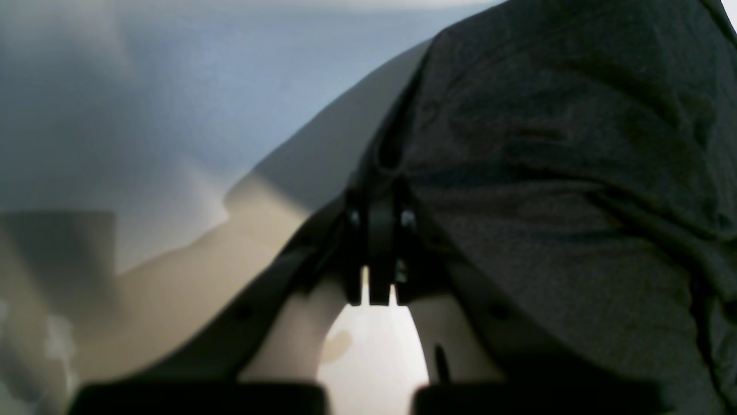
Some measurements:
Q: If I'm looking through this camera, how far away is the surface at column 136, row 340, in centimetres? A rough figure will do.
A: roughly 13 cm
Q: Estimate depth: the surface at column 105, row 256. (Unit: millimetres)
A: roughly 121 mm
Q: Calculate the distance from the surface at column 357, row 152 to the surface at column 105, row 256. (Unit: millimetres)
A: roughly 110 mm
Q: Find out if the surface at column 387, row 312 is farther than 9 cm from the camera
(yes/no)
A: yes
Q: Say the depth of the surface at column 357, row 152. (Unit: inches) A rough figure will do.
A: roughly 6 in
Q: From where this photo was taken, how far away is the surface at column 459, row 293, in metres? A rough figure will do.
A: roughly 0.06 m
